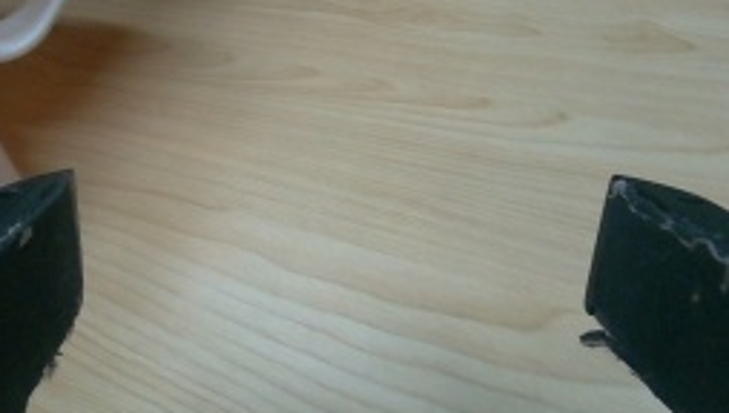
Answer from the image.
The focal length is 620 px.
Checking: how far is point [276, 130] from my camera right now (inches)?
around 11.4 inches
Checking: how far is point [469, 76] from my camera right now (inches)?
around 12.1 inches
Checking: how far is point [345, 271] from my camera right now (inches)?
around 9.4 inches
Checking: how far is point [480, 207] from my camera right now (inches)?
around 10.0 inches
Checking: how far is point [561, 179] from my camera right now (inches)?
around 10.4 inches
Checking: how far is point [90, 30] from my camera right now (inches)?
around 13.9 inches
